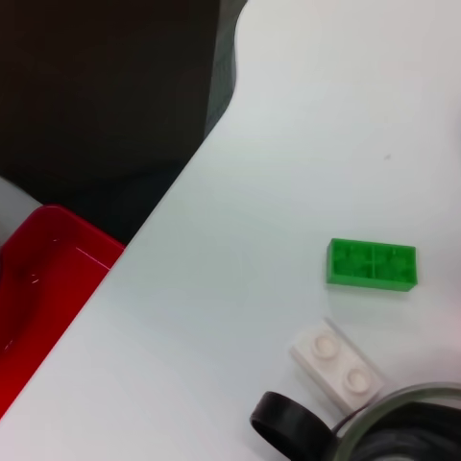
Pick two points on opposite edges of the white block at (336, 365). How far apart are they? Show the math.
Actual span ≈ 1.9 cm
Edges: (317, 383), (355, 349)
Span in the image = √((355 − 317)² + (383 − 349)²) = 51 px
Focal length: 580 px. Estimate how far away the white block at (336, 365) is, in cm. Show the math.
Depth = focal length × actual span ÷ span in the image = 580 × 1.9 ÷ 51 = 21.6 cm
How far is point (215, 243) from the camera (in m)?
0.239
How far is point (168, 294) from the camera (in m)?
0.229
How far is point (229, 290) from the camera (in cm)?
23.0
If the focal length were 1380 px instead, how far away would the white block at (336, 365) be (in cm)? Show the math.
Depth = focal length × actual span ÷ span in the image = 1380 × 1.9 ÷ 51 = 51.4 cm
